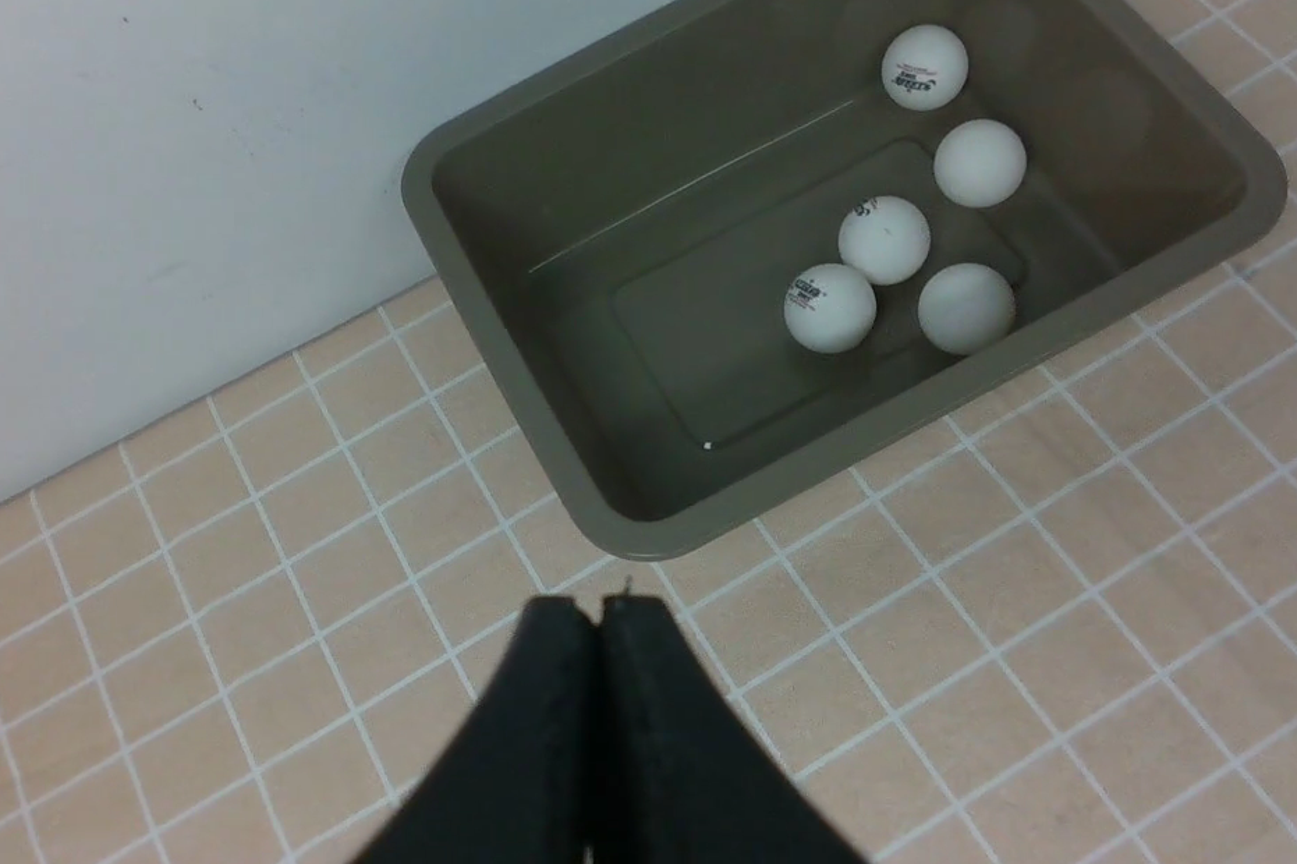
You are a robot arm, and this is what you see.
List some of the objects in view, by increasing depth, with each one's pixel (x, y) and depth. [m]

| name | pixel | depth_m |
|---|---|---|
| white ping pong ball | [964, 308] | 0.538 |
| white ping pong ball | [830, 308] | 0.548 |
| white ping pong ball | [885, 238] | 0.554 |
| white ping pong ball | [980, 163] | 0.568 |
| white ping pong ball | [925, 67] | 0.596 |

